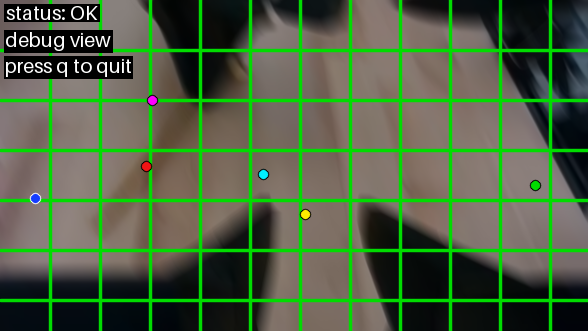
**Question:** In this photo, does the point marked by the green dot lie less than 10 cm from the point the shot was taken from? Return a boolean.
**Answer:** false

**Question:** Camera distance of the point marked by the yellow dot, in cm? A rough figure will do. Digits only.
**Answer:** 21

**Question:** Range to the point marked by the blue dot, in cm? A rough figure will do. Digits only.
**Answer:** 18

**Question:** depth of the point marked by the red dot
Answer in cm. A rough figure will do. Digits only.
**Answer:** 21

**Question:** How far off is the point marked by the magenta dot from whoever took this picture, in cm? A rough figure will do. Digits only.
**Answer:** 23

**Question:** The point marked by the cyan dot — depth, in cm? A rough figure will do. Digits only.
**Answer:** 22

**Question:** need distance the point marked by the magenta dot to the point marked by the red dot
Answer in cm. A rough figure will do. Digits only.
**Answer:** 6

